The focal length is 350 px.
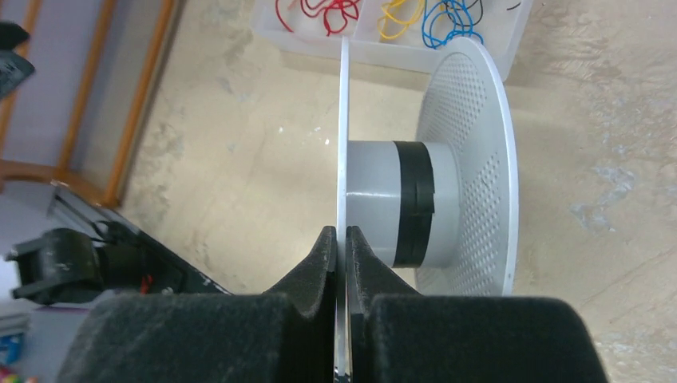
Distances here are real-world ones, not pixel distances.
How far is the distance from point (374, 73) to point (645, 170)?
0.27 meters

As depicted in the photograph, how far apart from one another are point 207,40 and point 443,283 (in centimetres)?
50.3

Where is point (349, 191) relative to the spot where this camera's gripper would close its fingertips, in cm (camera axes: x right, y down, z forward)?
(0.4, -1.8, 3.4)

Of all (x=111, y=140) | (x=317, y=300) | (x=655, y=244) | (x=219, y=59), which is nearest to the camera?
(x=317, y=300)

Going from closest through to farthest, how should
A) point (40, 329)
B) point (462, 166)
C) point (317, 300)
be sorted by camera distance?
1. point (317, 300)
2. point (462, 166)
3. point (40, 329)

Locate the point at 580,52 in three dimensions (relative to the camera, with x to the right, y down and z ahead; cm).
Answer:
(20.8, -12.8, 30.3)

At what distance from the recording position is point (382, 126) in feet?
1.25

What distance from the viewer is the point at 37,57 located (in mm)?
557

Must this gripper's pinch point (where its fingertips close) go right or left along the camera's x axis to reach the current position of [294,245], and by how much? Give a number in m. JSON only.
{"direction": "left", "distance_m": 0.059}

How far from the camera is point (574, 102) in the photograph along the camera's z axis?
0.30 meters

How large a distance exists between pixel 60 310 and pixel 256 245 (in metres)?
0.47

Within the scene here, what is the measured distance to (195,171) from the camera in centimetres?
50.7

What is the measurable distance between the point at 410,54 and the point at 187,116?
359 mm

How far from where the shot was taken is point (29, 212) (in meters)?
0.65

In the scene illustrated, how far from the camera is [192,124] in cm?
51.6

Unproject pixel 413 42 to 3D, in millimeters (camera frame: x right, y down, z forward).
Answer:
(73, -164, 365)

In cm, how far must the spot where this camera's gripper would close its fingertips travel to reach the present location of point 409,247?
5.7

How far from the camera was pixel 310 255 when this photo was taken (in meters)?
0.11

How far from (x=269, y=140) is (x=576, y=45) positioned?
0.34 metres

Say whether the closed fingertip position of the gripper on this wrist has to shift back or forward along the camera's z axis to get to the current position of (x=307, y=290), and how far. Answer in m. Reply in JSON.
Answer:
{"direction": "back", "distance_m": 0.070}

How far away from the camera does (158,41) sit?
53.4 cm

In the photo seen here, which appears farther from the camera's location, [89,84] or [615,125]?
[89,84]

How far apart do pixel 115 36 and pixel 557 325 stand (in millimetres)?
790

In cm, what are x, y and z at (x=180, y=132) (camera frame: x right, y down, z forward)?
(-25.1, -10.0, 52.7)

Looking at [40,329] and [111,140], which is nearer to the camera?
[111,140]

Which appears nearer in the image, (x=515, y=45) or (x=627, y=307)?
(x=627, y=307)

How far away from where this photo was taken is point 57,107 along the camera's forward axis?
1.995 ft
